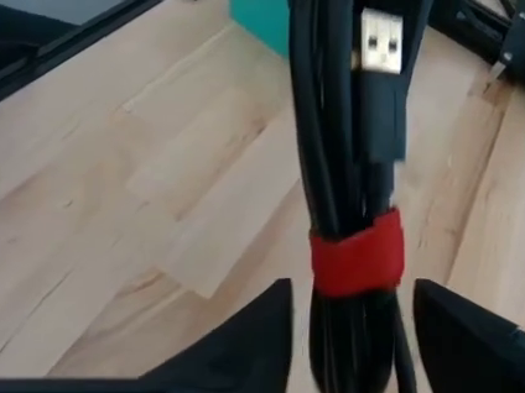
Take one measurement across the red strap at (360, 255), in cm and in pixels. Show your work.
Real span ≈ 2.1 cm
Edges: (312, 264), (403, 247)
Span in the image = √((403 - 312)² + (264 - 247)²) = 93 px
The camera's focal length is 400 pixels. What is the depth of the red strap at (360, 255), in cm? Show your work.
Depth = focal length · real span / span in the image = 400 · 2.1 / 93 = 9.0 cm
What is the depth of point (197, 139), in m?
0.303
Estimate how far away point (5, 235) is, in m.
0.233
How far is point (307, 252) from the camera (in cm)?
28.5
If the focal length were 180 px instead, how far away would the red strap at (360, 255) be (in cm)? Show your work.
Depth = focal length · real span / span in the image = 180 · 2.1 / 93 = 4.1 cm
